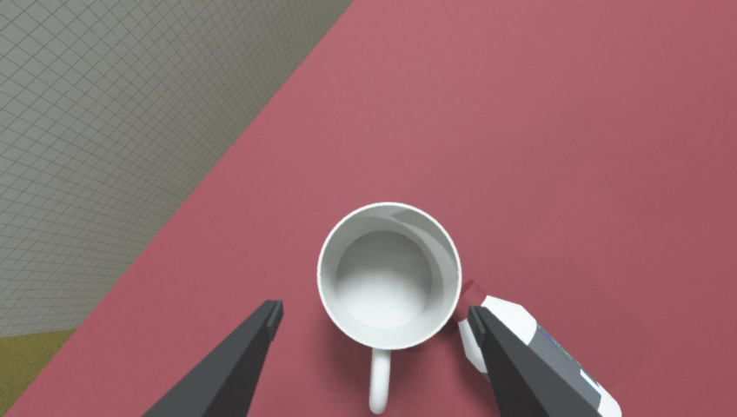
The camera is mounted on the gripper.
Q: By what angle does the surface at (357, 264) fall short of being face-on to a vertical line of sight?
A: 0 deg
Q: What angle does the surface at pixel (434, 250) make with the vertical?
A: 1 deg
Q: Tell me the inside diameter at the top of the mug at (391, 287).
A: 8.1 centimeters
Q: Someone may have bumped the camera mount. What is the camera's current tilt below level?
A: 75 deg
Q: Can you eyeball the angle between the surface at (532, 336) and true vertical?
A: 65 deg
